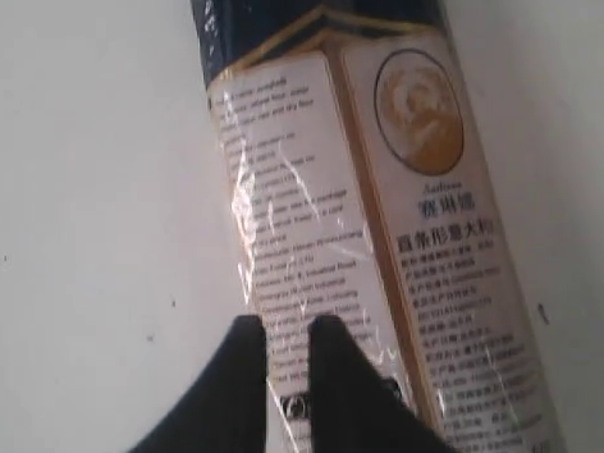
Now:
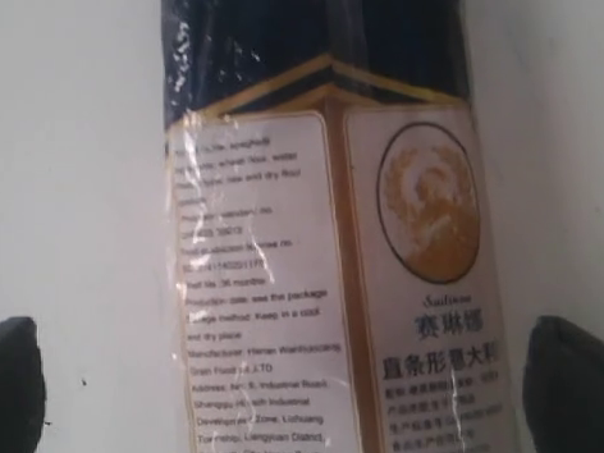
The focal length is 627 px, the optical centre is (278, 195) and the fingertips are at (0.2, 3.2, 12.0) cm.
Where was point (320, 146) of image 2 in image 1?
[326, 79]
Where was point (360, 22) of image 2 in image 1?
out of view
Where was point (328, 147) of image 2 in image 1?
[332, 79]
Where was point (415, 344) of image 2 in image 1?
[420, 223]
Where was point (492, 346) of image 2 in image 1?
[485, 222]
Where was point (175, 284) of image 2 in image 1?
[231, 208]
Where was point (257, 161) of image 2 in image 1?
[279, 98]
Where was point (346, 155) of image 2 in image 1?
[346, 83]
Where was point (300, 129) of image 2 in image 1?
[308, 68]
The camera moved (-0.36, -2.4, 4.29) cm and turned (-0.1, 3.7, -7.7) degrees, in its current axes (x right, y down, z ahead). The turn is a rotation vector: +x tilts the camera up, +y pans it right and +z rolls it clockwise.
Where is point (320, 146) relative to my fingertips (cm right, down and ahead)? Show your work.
In image 1: (326, 79)
Lens distortion: small
Corrected for the turn = (326, 79) rotated by (0.1, -3.7, 7.7) degrees = (301, 83)
Shift in y = 83 - 146 = -63 px
Pixels from centre = 83 - 195 = -112 px
Depth = (focal length * move down - pixels from centre * move ahead) / shift = (627 * (-2.4) - (-112) * 4.29) / (-63) = (-1504.8 - (-480.48)) / (-63) = -1024.32 / (-63) = 16.3 cm
Right of the camera = (x - centre x) * depth / focal length = (320 - 278) * 16.3 / 627 = 1.1 cm
Down from the camera = (y - centre y) * depth / focal length = (146 - 195) * 16.3 / 627 = -1.3 cm
Offset = (right, down, depth) - fingertips = (1.1, -1.3, 16.3) - (0.2, 3.2, 12.0) = (0.9, -4.5, 4.3) cm
Would the fingertips close on that exact spot? no
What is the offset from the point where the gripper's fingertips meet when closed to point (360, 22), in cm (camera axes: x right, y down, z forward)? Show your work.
In image 1: out of view, so can't triangulate
Depth ~ 17.2 cm
Right of the camera = (x - centre x) * depth / focal length = (360 - 278) * 17.2 / 627 = 2.2 cm
Down from the camera = (y - centre y) * depth / focal length = (22 - 195) * 17.2 / 627 = -4.7 cm
Offset = (right, down, depth) - fingertips = (2.2, -4.7, 17.2) - (0.2, 3.2, 12.0) = (2.0, -7.9, 5.2) cm
Would the fingertips close on that exact spot? no
